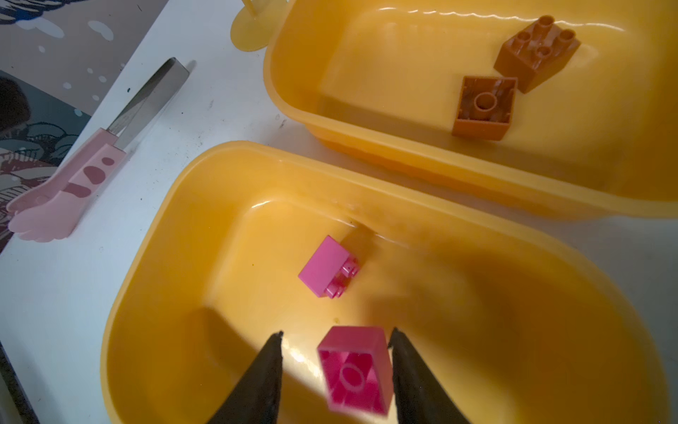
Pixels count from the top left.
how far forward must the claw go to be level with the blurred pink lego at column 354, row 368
0.9 centimetres
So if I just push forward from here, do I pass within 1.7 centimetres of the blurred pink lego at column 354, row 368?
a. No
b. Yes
a
